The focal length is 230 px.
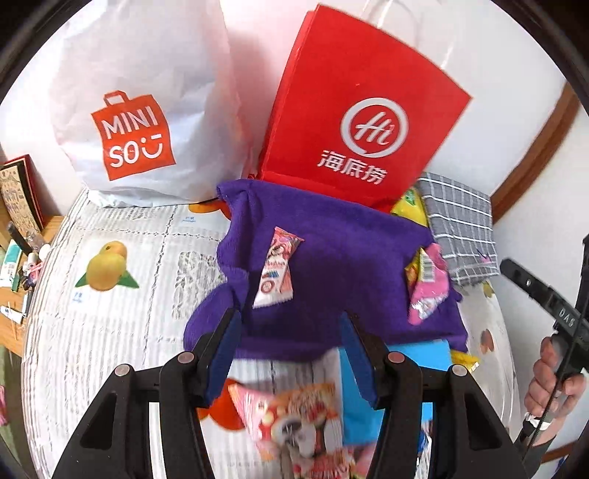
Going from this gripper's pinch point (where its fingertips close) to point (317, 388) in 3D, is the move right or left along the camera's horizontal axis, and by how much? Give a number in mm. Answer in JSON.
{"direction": "right", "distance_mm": 19}

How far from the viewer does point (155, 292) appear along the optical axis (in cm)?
20.1

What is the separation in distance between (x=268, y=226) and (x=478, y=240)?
1.699 feet

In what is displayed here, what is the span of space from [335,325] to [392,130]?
24.1 cm

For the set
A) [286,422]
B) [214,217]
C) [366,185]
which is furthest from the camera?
[366,185]

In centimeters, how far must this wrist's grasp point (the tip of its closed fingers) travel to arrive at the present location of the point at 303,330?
10.4

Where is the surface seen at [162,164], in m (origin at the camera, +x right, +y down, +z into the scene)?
(-0.134, -0.095, 0.196)

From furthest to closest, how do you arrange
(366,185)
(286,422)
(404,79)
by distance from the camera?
(366,185), (404,79), (286,422)

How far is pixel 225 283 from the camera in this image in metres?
0.191

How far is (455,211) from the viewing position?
397 millimetres

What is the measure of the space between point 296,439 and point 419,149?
1.129ft

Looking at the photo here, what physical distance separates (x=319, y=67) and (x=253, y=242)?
0.690 ft

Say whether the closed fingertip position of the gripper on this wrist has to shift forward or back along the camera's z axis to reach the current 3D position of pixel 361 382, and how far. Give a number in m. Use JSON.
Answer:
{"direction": "back", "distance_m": 0.055}

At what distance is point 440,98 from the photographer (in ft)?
0.583

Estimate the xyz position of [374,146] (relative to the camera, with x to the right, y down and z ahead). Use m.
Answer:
(0.106, -0.137, 0.246)

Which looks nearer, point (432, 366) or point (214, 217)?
point (432, 366)

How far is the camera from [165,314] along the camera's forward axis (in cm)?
19.2

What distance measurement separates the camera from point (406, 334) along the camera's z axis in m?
0.258

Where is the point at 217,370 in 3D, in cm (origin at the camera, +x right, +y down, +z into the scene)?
(-2.8, 4.4, 7.5)

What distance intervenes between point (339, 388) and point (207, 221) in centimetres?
23.4

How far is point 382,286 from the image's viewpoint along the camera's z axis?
0.959 feet

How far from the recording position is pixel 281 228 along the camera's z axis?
0.958ft

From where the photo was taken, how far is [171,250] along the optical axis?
0.232 metres

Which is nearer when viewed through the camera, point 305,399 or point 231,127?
point 305,399

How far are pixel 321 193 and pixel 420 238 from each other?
0.652 ft

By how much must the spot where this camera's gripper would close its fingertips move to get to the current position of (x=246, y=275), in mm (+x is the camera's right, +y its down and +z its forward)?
(-39, -17, 67)
